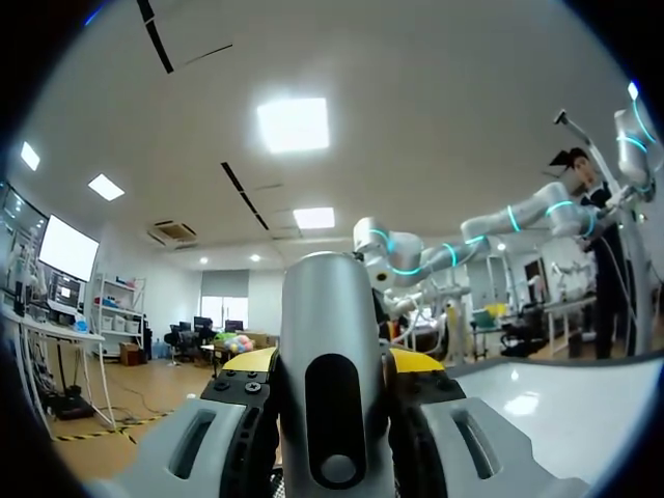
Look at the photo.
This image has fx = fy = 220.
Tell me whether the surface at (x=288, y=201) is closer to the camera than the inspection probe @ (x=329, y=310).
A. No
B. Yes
A
